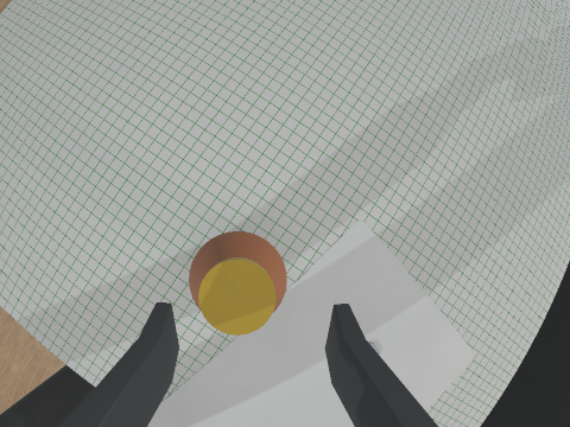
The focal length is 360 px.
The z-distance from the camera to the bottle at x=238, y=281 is 13.3cm.
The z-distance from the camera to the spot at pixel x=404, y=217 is 31.9cm.
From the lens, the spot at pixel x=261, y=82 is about 30.9cm away.
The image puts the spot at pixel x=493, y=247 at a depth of 33.2cm.
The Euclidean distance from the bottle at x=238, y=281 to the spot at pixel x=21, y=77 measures 33.7cm.
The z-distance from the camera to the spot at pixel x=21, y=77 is 27.8cm.
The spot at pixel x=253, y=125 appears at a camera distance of 30.6cm.
